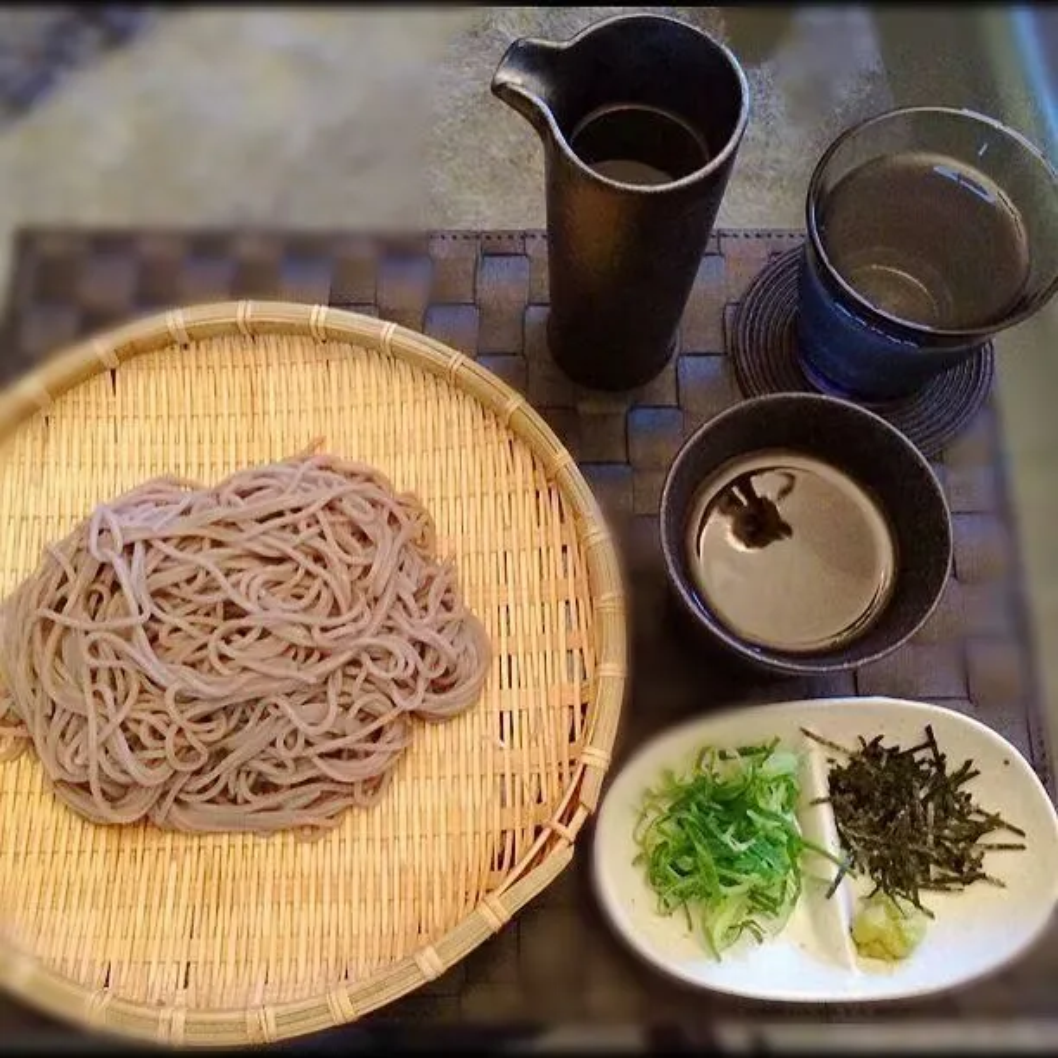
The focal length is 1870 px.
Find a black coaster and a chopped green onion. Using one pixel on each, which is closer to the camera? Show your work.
Black coaster: pixel (785, 369), depth: about 63.0 cm
Chopped green onion: pixel (726, 842), depth: about 55.4 cm
Compare the depths: 55.4 < 63.0
Closer to the camera: chopped green onion
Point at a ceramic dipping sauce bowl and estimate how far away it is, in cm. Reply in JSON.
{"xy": [803, 533], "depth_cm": 59.2}
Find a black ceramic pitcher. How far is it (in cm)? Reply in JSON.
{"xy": [624, 180], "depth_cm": 57.6}
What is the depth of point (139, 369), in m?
0.607
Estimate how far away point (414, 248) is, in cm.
66.3
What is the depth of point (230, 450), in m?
0.607
